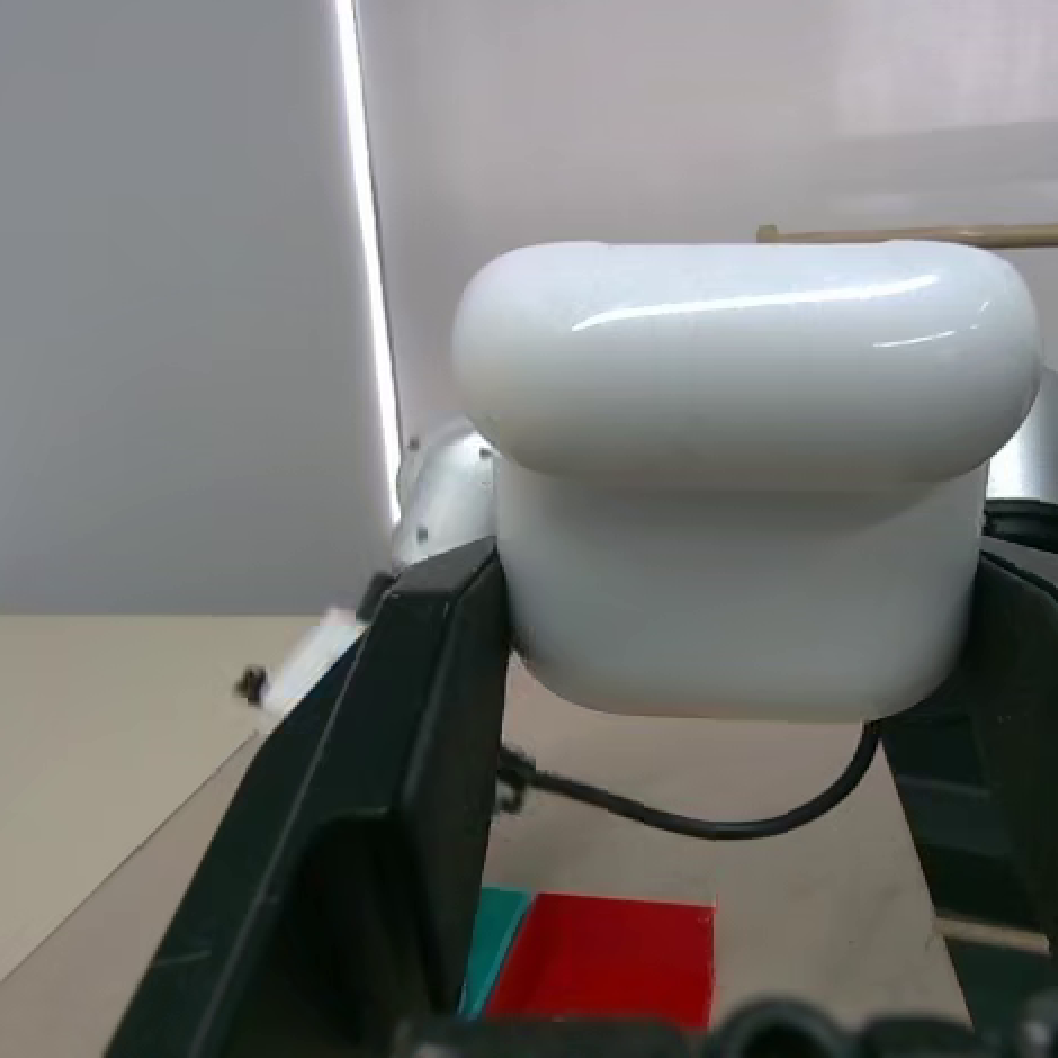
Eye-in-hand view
[request] Before the grasp: does the open white case at 743,507 fit within a 3 cm grip aperture?
[reply] No
